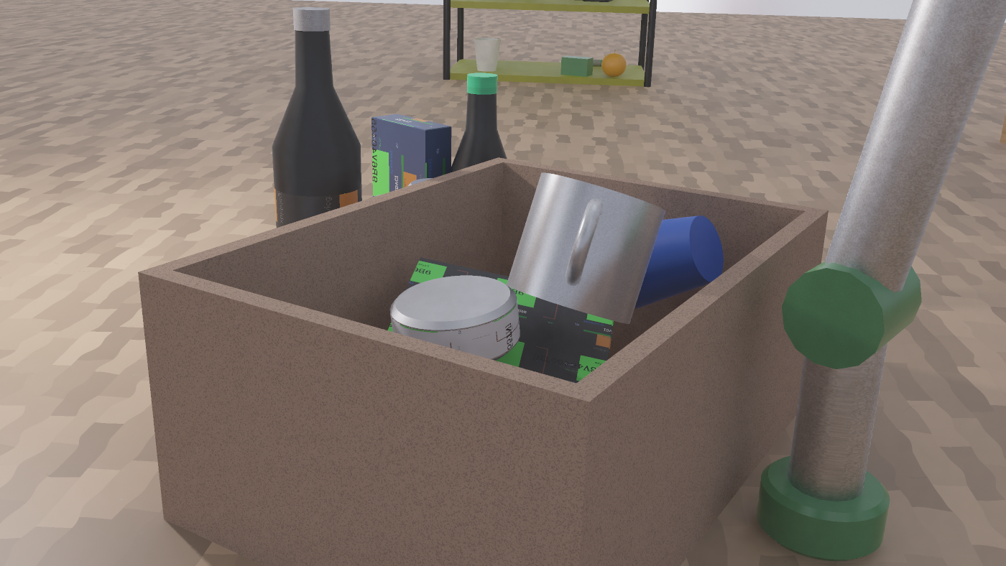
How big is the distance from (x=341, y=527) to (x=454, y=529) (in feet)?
0.26

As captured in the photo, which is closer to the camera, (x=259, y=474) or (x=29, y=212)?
(x=259, y=474)

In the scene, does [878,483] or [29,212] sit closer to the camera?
[878,483]

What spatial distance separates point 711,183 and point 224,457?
1117 mm

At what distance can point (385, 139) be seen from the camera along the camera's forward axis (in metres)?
1.04

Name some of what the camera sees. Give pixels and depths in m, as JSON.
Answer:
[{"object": "can", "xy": [460, 314], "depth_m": 0.630}]

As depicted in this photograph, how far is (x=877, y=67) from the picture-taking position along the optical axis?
304.1cm

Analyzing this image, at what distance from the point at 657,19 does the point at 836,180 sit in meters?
3.21

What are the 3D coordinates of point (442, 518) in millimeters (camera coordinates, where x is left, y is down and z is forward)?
(31, 121, 506)

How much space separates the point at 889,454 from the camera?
0.75 metres

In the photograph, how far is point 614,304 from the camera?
2.119ft

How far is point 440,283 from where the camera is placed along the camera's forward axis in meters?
0.68

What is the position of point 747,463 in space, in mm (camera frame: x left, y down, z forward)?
(-174, 128, 701)

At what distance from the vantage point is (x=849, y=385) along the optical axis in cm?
59.1

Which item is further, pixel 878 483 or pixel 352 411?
pixel 878 483

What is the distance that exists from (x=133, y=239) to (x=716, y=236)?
76.3cm

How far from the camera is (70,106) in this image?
6.749 feet

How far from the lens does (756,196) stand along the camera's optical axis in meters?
1.49
